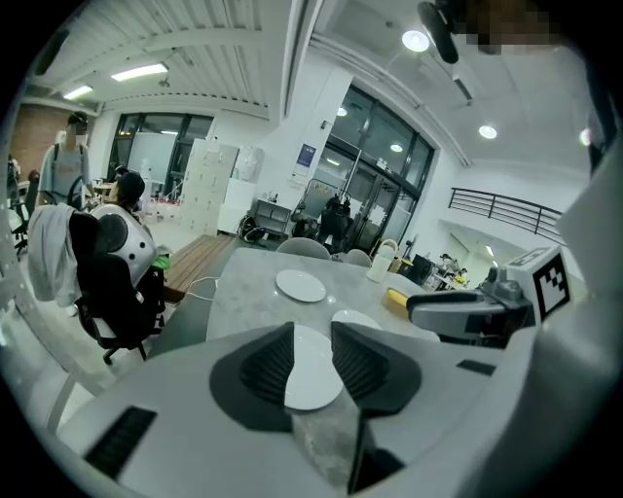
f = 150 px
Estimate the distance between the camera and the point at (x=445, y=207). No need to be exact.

Around 13 feet.

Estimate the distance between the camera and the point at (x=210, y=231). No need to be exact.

Around 8 feet.

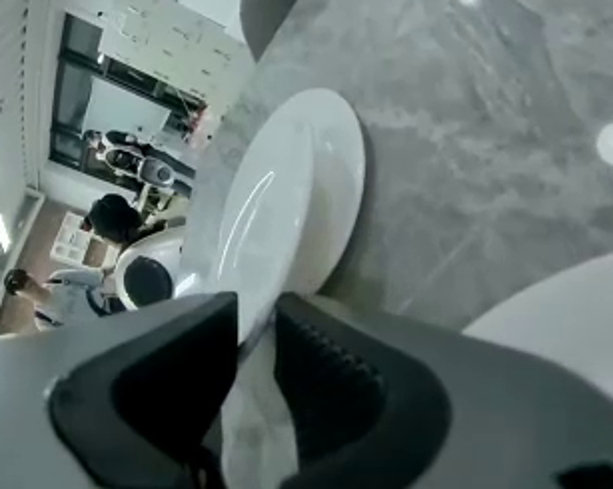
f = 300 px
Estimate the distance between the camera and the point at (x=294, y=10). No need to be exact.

Around 1 foot.

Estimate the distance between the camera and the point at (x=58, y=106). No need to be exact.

Around 10 feet.

